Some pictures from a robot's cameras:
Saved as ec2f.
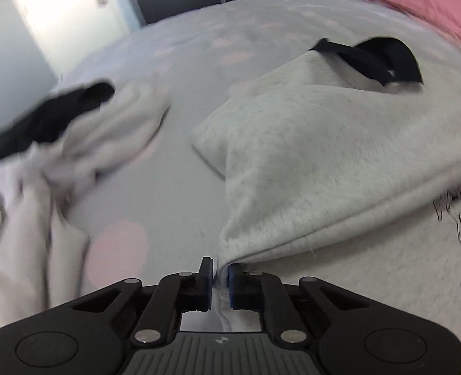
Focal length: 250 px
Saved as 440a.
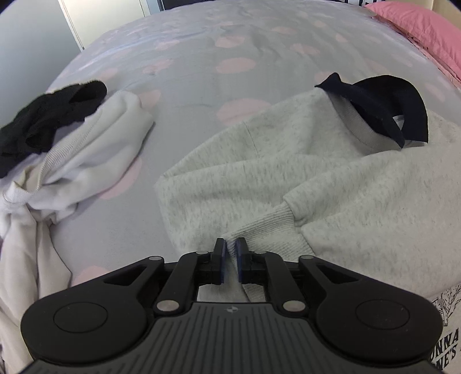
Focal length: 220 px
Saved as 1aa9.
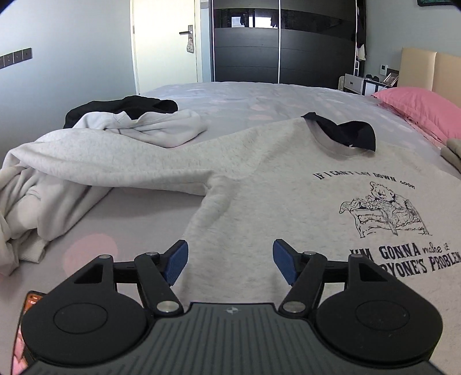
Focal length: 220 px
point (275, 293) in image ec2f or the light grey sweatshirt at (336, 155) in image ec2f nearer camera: Point (275, 293) in image ec2f
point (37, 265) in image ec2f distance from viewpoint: 167 millimetres
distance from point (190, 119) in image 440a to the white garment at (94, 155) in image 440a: 132 millimetres
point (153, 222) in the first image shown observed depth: 217 millimetres
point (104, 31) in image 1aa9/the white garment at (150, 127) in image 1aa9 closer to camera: The white garment at (150, 127) in image 1aa9
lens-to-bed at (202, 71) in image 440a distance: 342 millimetres
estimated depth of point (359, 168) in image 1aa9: 336 millimetres
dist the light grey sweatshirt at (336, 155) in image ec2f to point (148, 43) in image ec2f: 818 millimetres
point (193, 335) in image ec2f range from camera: 58 millimetres
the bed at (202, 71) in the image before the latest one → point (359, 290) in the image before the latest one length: 392 millimetres
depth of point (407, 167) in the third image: 329 millimetres
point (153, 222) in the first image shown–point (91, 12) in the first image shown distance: 2239 millimetres
